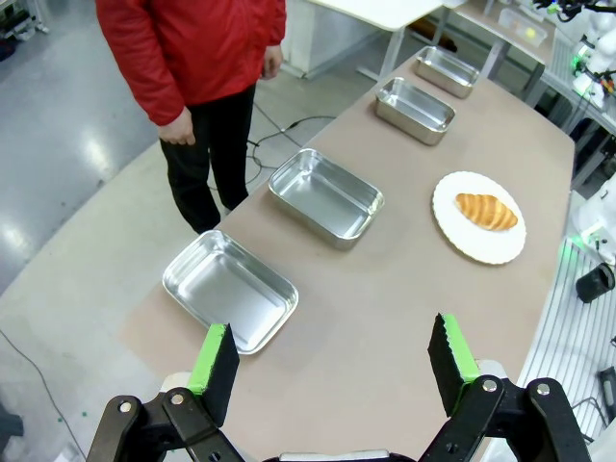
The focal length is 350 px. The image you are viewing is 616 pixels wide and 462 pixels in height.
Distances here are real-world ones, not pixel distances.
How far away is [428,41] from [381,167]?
2.87m

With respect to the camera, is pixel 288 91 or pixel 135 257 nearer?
pixel 135 257

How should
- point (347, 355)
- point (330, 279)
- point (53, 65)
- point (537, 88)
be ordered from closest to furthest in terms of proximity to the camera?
point (347, 355), point (330, 279), point (537, 88), point (53, 65)

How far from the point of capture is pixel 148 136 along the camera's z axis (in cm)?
187.7

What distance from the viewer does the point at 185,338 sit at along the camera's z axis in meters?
0.50

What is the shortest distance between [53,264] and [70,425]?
0.80 meters

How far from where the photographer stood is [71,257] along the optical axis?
4.780 feet

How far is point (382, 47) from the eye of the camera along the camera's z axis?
2.63 meters

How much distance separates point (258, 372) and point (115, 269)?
1278mm

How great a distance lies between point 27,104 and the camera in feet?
6.47

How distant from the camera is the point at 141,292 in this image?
1.43 meters

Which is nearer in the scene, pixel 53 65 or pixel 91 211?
pixel 91 211

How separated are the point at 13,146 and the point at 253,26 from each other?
2211 mm

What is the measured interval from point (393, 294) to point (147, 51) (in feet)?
2.14

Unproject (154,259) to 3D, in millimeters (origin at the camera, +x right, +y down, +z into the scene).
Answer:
(-713, 106, 1509)

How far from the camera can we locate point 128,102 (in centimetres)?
201.2

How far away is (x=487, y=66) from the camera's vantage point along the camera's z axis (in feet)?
5.53

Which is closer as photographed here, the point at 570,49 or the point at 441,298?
the point at 441,298

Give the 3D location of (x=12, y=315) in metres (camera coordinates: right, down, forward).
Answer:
(-1.473, 0.393, 1.256)

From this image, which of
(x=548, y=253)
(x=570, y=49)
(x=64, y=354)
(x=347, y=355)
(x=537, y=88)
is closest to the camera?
(x=347, y=355)

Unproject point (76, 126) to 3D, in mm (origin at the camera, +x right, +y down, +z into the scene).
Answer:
(-1545, -731, 1885)

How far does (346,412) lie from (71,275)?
152.7 centimetres

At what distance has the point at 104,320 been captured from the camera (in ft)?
4.38
